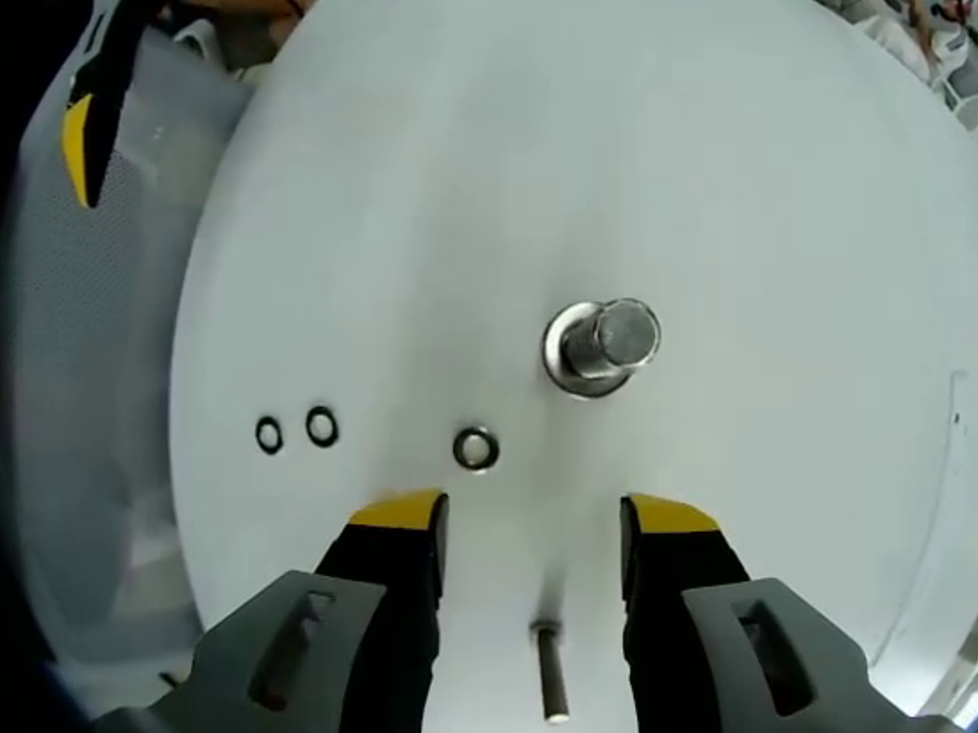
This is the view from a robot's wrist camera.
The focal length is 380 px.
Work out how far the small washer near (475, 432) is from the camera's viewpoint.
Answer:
15.0 cm
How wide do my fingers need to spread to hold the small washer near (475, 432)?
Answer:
1.9 cm
